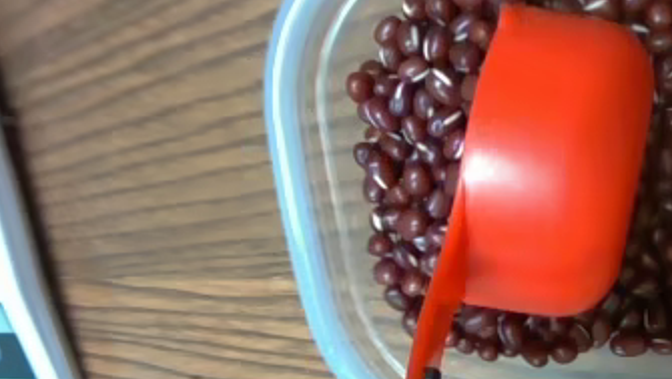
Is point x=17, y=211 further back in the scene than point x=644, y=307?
Yes.
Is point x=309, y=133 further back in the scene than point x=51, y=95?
No.
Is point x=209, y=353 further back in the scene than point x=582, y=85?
Yes.
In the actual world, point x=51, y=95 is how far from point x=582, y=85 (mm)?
233
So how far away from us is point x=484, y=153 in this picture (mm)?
113
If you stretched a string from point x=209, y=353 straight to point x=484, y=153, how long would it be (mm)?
186
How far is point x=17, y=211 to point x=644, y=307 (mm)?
251
